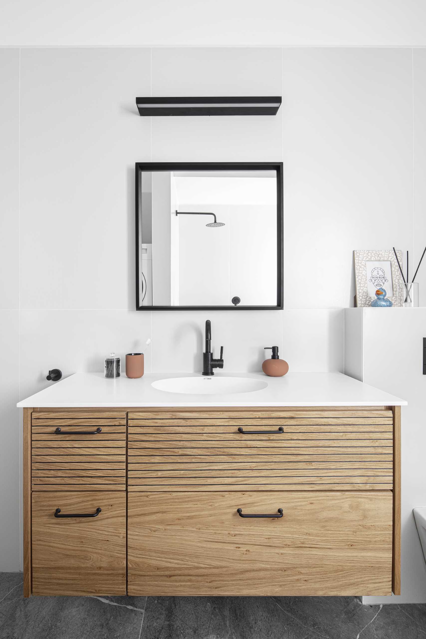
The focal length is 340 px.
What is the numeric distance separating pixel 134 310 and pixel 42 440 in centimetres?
74

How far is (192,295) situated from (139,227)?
16.8 inches

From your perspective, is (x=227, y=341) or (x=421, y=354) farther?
(x=227, y=341)

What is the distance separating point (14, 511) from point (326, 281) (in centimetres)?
192

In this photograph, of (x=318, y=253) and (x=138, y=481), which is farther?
(x=318, y=253)

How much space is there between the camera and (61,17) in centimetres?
166

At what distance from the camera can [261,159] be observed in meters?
1.71

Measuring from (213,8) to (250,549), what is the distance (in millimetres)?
2341

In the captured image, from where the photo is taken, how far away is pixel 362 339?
151 centimetres

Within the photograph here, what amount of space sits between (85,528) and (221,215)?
142cm

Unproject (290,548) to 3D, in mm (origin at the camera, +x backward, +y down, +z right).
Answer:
(-1166, 781, 266)

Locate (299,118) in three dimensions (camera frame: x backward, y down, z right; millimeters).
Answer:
(-1700, -1004, 431)

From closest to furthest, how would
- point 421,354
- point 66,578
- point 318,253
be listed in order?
point 66,578 < point 421,354 < point 318,253

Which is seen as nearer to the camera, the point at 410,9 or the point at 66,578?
the point at 66,578

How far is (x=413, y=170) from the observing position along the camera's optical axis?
1.71 m

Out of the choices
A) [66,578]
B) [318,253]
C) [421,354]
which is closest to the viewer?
[66,578]

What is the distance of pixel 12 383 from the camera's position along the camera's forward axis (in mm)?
1704

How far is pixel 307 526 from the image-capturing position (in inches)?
46.0

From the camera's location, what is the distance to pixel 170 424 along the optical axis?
117 cm

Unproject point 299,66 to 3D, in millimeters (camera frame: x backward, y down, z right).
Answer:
(-1691, -1256, 427)

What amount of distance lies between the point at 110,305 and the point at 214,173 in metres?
0.84

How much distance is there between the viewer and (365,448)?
46.8 inches

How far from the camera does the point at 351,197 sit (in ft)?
5.63
